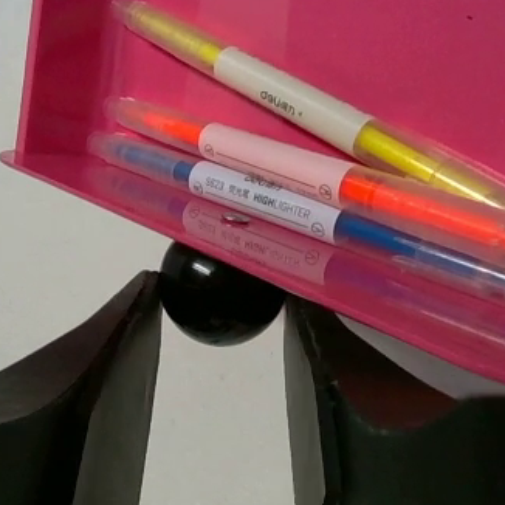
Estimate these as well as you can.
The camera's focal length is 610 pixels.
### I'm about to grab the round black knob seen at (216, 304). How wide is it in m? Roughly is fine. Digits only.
0.03

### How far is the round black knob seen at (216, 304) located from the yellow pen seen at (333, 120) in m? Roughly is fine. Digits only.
0.05

